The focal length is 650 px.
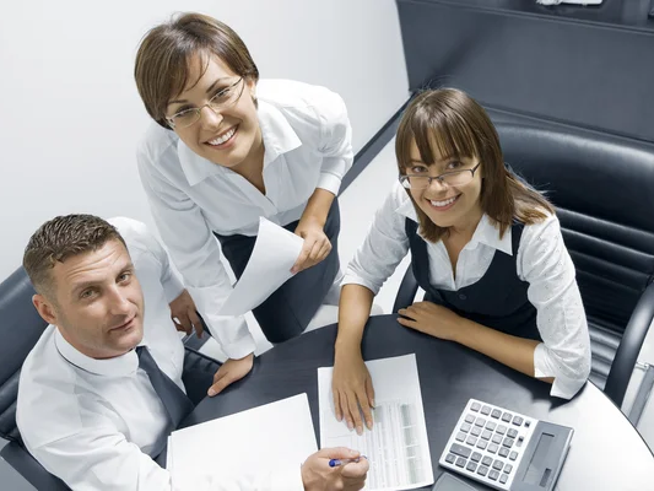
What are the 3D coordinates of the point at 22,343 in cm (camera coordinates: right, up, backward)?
(-72, -23, -153)

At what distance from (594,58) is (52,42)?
6.84ft

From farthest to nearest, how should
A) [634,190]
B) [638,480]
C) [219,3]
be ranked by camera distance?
1. [219,3]
2. [634,190]
3. [638,480]

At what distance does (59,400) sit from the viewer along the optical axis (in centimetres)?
132

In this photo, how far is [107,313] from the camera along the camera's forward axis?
1.32m

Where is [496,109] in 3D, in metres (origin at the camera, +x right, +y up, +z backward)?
(0.83, 0.67, -3.21)

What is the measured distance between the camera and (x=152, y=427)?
1505 millimetres

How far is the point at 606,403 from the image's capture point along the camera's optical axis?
1.30 metres

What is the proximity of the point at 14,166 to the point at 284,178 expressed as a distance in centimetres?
80

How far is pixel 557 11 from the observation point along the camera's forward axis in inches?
106

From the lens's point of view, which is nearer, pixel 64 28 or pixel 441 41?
pixel 64 28

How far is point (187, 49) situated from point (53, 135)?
0.86 meters

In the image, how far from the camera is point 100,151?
82.2 inches

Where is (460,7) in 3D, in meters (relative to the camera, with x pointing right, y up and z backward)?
(0.60, 1.07, -2.93)

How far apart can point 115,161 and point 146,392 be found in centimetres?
93

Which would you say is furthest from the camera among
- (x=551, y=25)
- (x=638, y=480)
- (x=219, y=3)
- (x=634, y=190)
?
(x=551, y=25)

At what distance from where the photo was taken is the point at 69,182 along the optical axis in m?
2.02

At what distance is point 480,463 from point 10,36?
5.27ft

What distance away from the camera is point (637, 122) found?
2811mm

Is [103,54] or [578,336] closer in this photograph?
[578,336]

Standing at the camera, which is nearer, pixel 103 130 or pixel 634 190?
pixel 634 190

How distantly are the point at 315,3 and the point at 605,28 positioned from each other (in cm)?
116

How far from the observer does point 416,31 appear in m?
3.23
